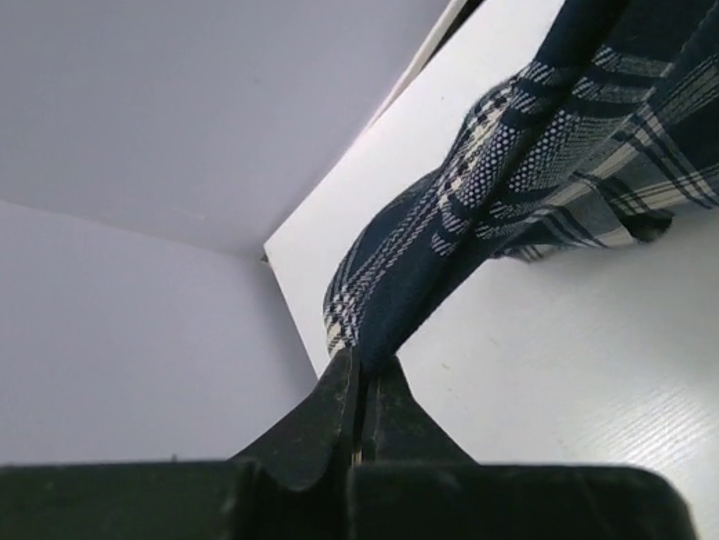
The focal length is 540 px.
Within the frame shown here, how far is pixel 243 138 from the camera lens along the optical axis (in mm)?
608

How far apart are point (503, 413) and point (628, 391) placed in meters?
0.11

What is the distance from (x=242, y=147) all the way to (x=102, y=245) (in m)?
0.18

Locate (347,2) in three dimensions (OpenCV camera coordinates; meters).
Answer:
(-0.012, -0.270, 0.560)

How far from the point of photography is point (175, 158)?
58.1 centimetres

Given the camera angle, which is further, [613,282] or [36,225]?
[36,225]

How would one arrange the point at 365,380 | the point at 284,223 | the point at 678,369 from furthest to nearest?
the point at 284,223 > the point at 678,369 > the point at 365,380

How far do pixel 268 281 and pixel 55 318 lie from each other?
29.9 centimetres

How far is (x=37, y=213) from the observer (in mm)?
541

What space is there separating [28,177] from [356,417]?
1.741ft

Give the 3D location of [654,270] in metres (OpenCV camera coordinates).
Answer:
(0.229, 0.000, 0.405)

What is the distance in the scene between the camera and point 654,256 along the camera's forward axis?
407mm

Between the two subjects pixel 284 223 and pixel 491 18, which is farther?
pixel 284 223

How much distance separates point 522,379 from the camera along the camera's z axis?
1.503ft

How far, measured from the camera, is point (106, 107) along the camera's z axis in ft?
1.67

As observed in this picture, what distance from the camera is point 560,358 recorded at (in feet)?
1.44

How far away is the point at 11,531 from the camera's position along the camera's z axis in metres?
0.03
